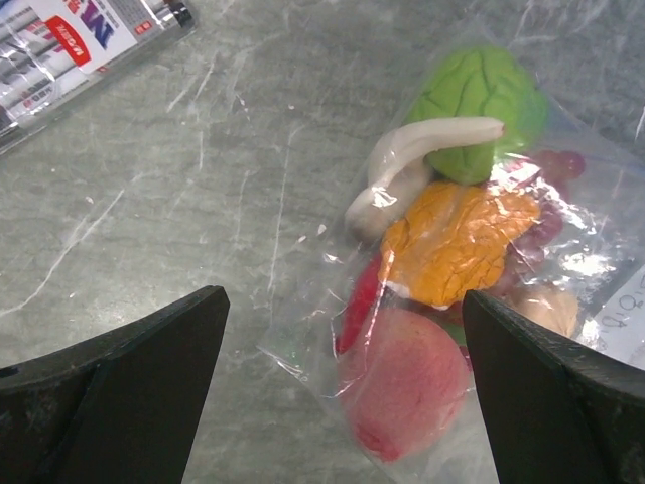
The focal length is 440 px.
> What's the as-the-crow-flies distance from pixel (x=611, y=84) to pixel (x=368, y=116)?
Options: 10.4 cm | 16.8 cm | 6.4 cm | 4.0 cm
16.8 cm
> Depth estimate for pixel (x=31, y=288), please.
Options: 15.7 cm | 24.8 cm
24.8 cm
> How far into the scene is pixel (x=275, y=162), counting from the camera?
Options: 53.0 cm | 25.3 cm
25.3 cm
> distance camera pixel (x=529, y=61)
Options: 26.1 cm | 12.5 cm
26.1 cm
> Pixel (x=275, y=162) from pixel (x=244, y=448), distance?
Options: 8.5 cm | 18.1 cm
18.1 cm
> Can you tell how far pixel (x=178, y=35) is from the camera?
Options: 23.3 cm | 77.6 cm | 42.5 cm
23.3 cm
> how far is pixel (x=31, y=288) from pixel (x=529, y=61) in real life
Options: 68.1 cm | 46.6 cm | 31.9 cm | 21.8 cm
31.9 cm
